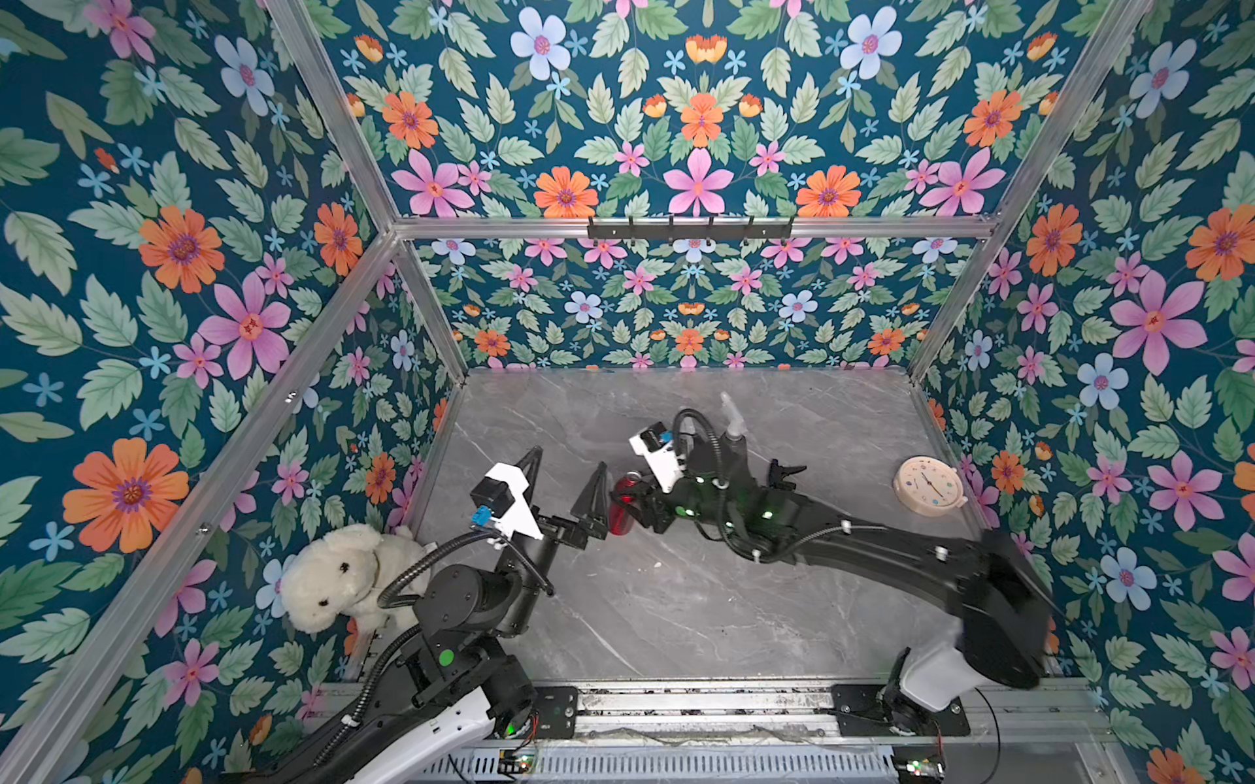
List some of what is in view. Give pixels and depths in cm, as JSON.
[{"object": "metal base rail", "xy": [584, 733], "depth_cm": 74.5}]
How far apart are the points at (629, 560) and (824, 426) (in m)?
0.547
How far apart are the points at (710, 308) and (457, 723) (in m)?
0.908
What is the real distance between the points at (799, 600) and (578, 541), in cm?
50.7
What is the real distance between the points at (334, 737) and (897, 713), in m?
0.670
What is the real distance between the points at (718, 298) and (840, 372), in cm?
39.4
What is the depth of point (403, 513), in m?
1.029
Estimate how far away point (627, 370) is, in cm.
126.3
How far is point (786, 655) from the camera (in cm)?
81.2
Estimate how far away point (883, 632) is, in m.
0.833
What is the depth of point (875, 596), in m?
0.872
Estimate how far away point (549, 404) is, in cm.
116.7
